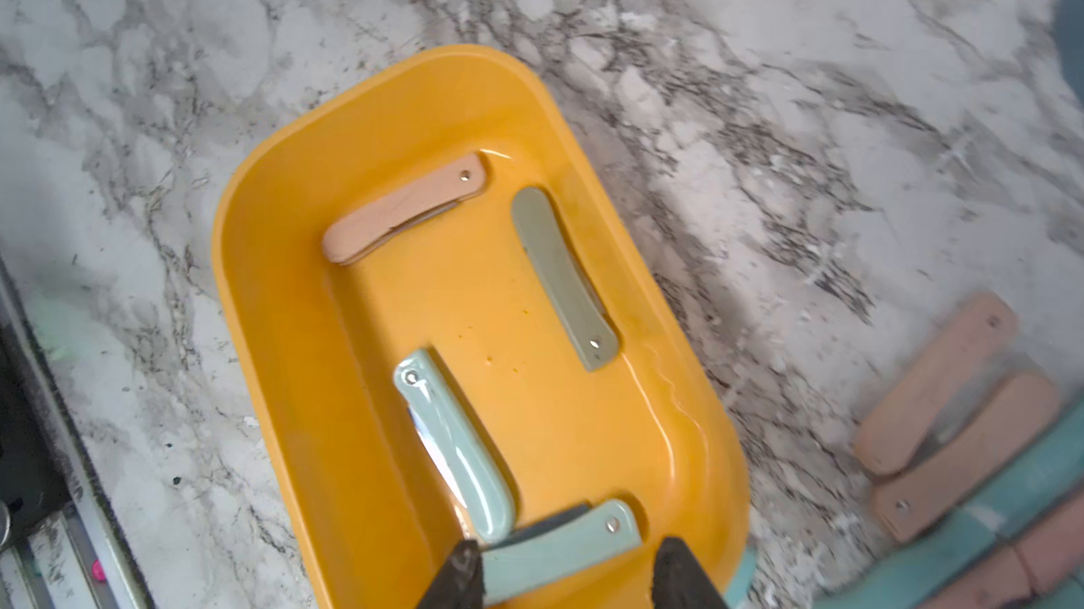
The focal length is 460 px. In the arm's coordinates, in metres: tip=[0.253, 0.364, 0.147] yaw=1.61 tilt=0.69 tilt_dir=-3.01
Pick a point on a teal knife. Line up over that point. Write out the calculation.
Teal knife: at (578, 542)
Going straight down, the gripper lands at: (578, 482)
Offset right in the image ≈ 0.000 m
Offset up in the image ≈ -0.024 m
Image right, in the arm's axes = (cos(yaw), sin(yaw)) = (cos(1.61), sin(1.61)) = (-0.039, 0.999)
Image up, in the arm's axes = (-sin(yaw), cos(yaw)) = (-0.999, -0.039)
Move = offset right · image right + offset up · image up = 0.000 · (-0.039, 0.999) + (-0.024) · (-0.999, -0.039) = (0.024, 0.001) m
Goal = tip + move = (0.253, 0.364) + (0.024, 0.001) = (0.277, 0.365) m
Length of the move = √(0.024² + 0.001²) = 0.024 m
Lined up before the move (within 0.02 m)? 0.024 ≥ 0.02, so no
